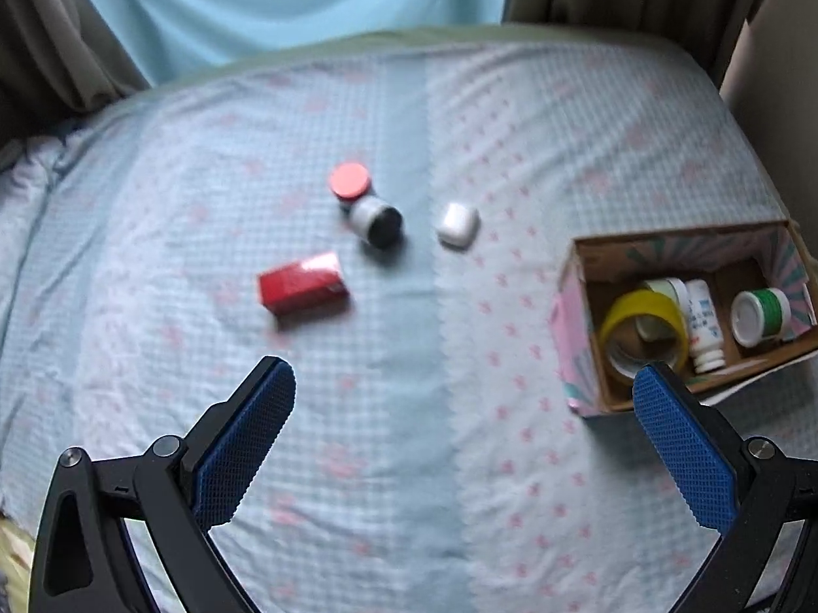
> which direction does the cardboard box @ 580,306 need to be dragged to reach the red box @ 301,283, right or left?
left
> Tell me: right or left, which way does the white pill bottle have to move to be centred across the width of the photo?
left
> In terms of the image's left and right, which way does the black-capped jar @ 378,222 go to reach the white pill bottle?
right
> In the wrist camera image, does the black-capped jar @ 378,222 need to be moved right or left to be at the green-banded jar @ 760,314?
right
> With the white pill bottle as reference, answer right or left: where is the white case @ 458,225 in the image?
left
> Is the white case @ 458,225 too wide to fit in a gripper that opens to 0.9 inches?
yes
